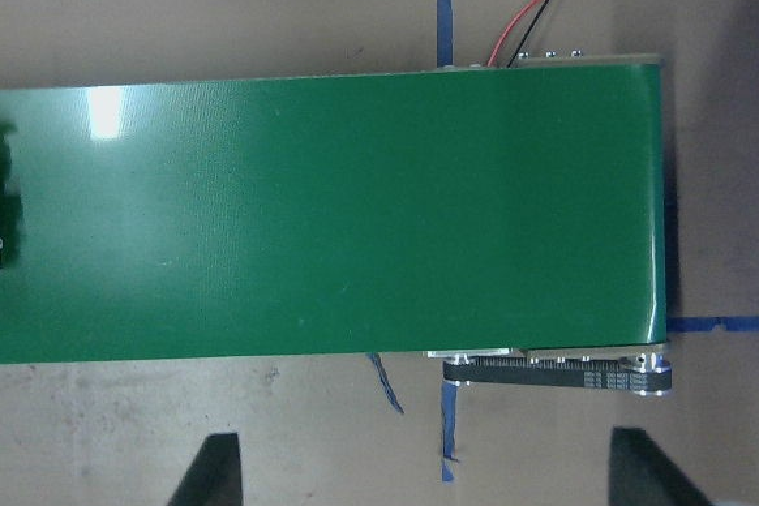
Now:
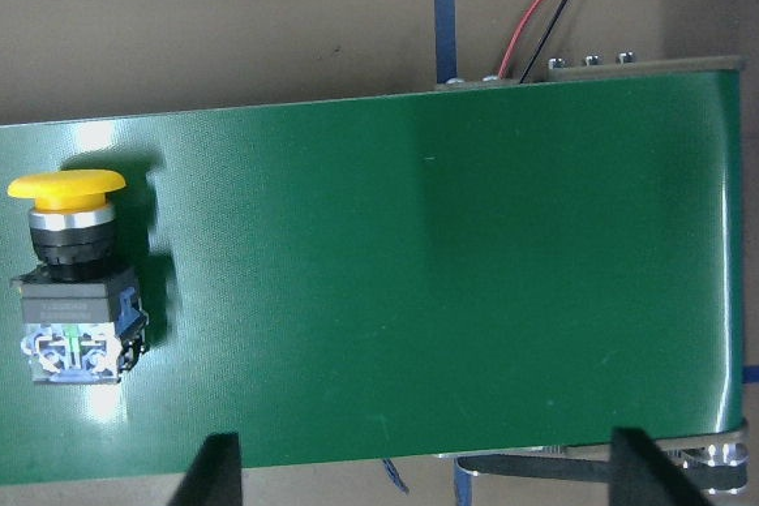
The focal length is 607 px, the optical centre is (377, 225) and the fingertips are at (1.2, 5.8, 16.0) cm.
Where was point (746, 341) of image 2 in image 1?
[683, 295]
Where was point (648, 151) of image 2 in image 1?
[589, 123]
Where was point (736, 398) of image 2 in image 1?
[661, 317]
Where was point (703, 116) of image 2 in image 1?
[632, 98]
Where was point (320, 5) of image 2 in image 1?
[348, 16]
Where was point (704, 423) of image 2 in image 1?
[635, 335]
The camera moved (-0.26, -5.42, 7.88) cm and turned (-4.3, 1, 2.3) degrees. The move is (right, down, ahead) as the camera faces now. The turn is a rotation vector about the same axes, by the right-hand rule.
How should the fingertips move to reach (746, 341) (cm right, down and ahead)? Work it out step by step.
In image 1: (683, 295)
Lens distortion: small
Corrected for the turn = (683, 295) rotated by (4.3, -1, -2.3) degrees = (670, 237)
Disparity in y = 237 − 341 = -104 px
Pixels from centre = 237 − 225 = 12 px
Depth = (focal length × move down − pixels from centre × move ahead) ÷ disparity = (607 × (-5.42) − 12 × 7.88) ÷ (-104) = (-3289.94 − 94.56) ÷ (-104) = -3384.5 ÷ (-104) = 32.5 cm
Right of the camera = (x − centre x) × depth ÷ focal length = (746 − 377) × 32.5 ÷ 607 = 19.8 cm
Down from the camera = (y − centre y) × depth ÷ focal length = (341 − 225) × 32.5 ÷ 607 = 6.2 cm
Offset = (right, down, depth) − fingertips = (19.8, 6.2, 32.5) − (1.2, 5.8, 16.0) = (18.6, 0.4, 16.5) cm
Between the fingers? no
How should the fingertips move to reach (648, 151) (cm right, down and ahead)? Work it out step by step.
In image 1: (589, 123)
Lens distortion: small
Corrected for the turn = (589, 123) rotated by (4.3, -1, -2.3) degrees = (575, 68)
Disparity in y = 68 − 151 = -83 px
Pixels from centre = 68 − 225 = -157 px
Depth = (focal length × move down − pixels from centre × move ahead) ÷ disparity = (607 × (-5.42) − (-157) × 7.88) ÷ (-83) = (-3289.94 − (-1237.16)) ÷ (-83) = -2052.78 ÷ (-83) = 24.7 cm
Right of the camera = (x − centre x) × depth ÷ focal length = (648 − 377) × 24.7 ÷ 607 = 11.0 cm
Down from the camera = (y − centre y) × depth ÷ focal length = (151 − 225) × 24.7 ÷ 607 = -3.0 cm
Offset = (right, down, depth) − fingertips = (11.0, -3.0, 24.7) − (1.2, 5.8, 16.0) = (9.8, -8.8, 8.7) cm
Between the fingers? no
